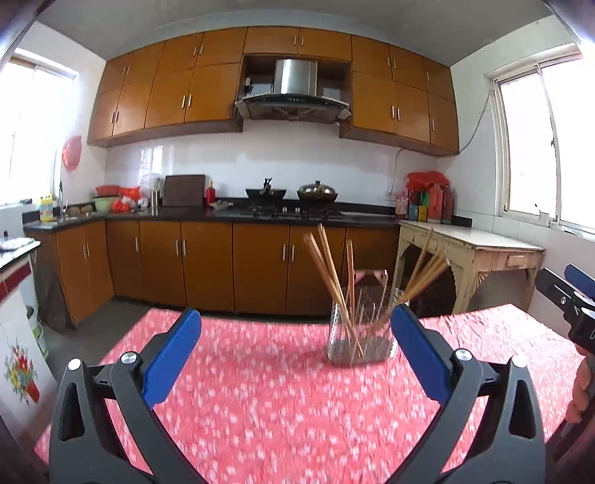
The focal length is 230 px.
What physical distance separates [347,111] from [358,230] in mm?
892

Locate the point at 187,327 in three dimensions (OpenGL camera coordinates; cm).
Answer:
(-5.2, -4.1, -9.6)

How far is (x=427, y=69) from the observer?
4.609 feet

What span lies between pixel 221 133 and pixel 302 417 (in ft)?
6.757

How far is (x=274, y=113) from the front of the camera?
162.5 centimetres

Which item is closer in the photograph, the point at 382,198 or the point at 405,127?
the point at 405,127

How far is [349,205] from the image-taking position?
1979mm

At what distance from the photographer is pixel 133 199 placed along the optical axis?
5.593ft

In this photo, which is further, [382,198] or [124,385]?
[382,198]

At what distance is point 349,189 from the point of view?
1958 mm

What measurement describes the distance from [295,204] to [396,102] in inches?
47.25

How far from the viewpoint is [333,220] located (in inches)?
58.69

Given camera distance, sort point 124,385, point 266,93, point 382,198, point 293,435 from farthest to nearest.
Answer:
point 382,198 > point 266,93 > point 293,435 > point 124,385

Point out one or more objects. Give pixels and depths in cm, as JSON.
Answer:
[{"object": "red floral cloth", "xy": [268, 391], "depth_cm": 30.1}]

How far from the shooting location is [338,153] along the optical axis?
74.34 inches

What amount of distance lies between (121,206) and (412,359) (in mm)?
2198

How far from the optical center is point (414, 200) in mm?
1886

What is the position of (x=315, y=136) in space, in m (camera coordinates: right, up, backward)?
(0.158, 0.916, -1.847)
